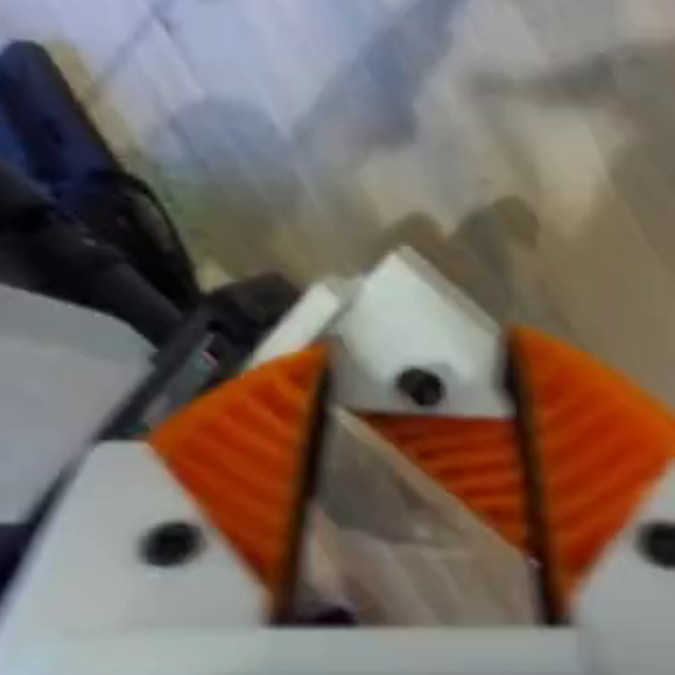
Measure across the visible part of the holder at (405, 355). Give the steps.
True span ≈ 3.9 cm
Edges: (422, 256), (422, 412)
Span in the image = 412 − 256 = 156 px
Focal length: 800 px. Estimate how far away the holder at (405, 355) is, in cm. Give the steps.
Depth = focal length × true span ÷ span in the image = 800 × 3.9 ÷ 156 = 20.0 cm
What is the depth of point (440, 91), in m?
0.345
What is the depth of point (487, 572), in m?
0.399
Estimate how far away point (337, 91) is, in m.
0.357
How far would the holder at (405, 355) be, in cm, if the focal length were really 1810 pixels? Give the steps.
Depth = focal length × true span ÷ span in the image = 1810 × 3.9 ÷ 156 = 45.2 cm
